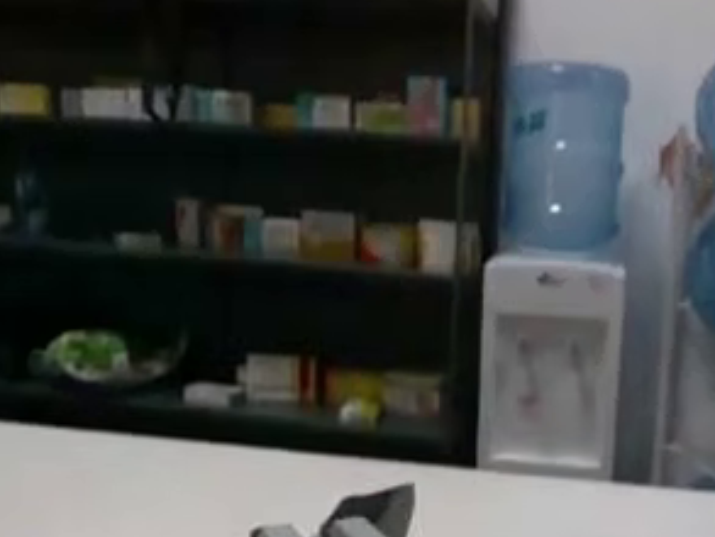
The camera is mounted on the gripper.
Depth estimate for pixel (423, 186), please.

208.9 cm

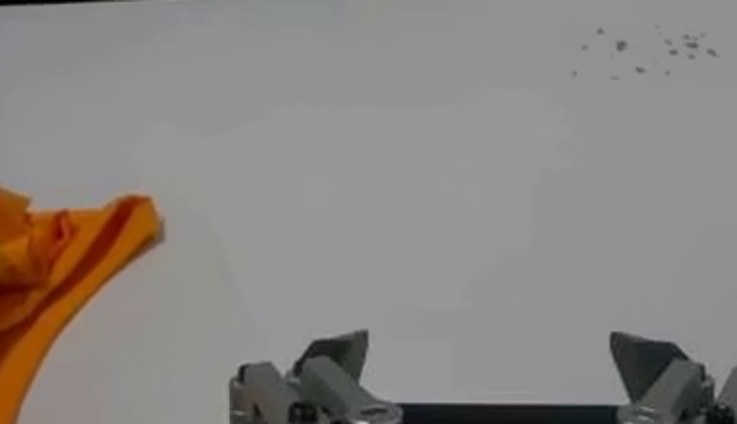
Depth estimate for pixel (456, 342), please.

29.5 cm

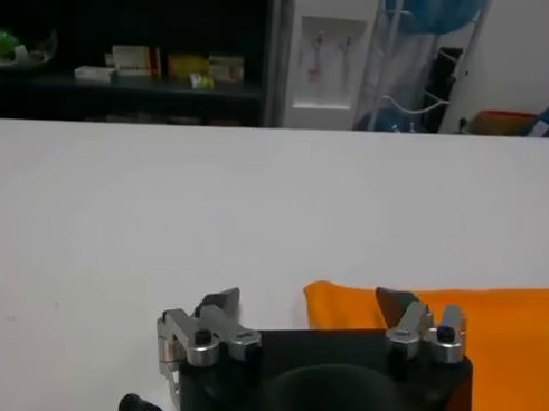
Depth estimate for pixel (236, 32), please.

158.4 cm

